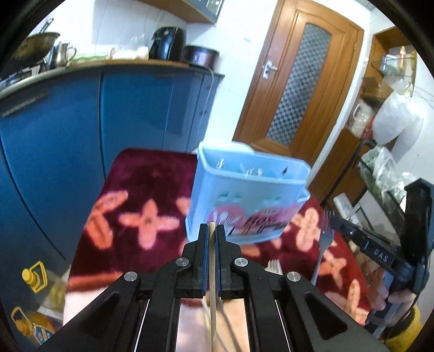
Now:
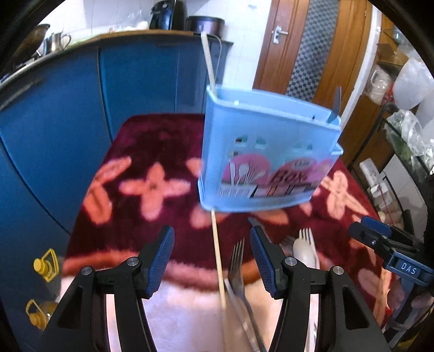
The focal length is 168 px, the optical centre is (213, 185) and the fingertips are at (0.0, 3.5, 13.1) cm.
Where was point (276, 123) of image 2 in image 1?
[250, 184]
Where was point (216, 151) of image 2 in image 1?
[203, 202]
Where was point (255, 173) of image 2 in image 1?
[232, 218]
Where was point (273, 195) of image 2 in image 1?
[247, 233]
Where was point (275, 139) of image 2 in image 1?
[249, 194]
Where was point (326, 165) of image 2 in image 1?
[294, 208]
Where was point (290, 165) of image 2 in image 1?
[260, 212]
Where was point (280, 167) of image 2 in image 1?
[252, 214]
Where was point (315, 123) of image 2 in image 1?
[281, 182]
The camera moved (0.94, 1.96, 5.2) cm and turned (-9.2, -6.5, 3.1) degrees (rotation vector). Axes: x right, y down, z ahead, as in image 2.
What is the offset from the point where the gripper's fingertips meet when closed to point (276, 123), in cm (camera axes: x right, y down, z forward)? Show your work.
Match in image 1: (250, 184)
Lens distortion: too large to triangulate
Depth by eye ≈ 13.0 cm
Right of the camera ≈ 5.4 cm
Down from the camera ≈ -5.3 cm
Offset = (right, down, depth) − fingertips = (5.4, -5.3, 13.0) − (0.0, 3.5, 13.1) = (5.4, -8.8, -0.1) cm
Between the fingers? no
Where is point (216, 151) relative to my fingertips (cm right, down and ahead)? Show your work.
Match in image 1: (203, 202)
Lens distortion: small
With the camera's turn undone = (203, 202) rotated by (9.2, 6.5, -3.1) degrees = (222, 175)
Disparity in y = 175 − 151 = 24 px
Pixels from centre = 175 − 185 = -10 px
Depth = (focal length × move down − pixels from centre × move ahead) / disparity = (168 × 1.96 − (-10) × 5.2) / 24 = (329.28 − (-52)) / 24 = 381.28 / 24 = 15.9 cm
Right of the camera = (x − centre x) × depth / focal length = (216 − 213) × 15.9 / 168 = 0.3 cm
Down from the camera = (y − centre y) × depth / focal length = (151 − 185) × 15.9 / 168 = -3.2 cm
Offset = (right, down, depth) − fingertips = (0.3, -3.2, 15.9) − (0.0, 3.5, 13.1) = (0.3, -6.7, 2.8) cm
Between the fingers? no
